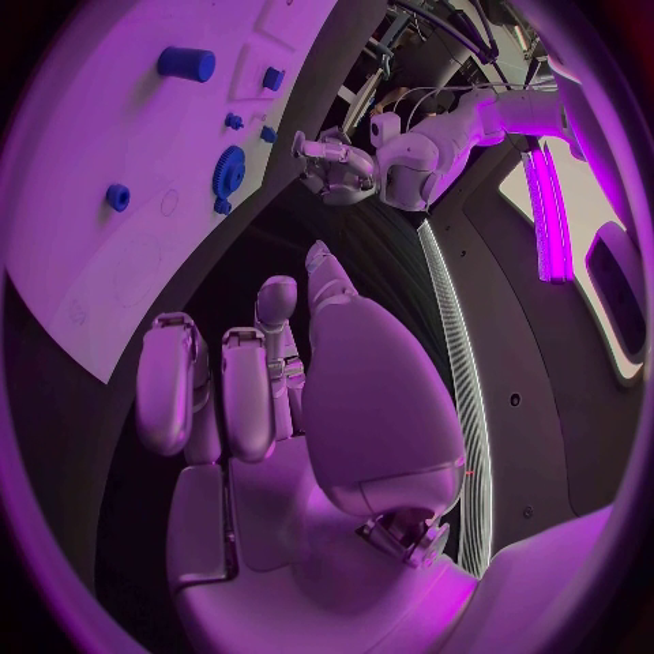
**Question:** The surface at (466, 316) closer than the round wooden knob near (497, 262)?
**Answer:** I don't see any round wooden knob in this image.

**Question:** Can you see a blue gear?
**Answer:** Yes.

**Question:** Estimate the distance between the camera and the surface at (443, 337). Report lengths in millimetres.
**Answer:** Somewhere near 1526 mm.

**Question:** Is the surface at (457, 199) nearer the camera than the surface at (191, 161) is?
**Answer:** No.

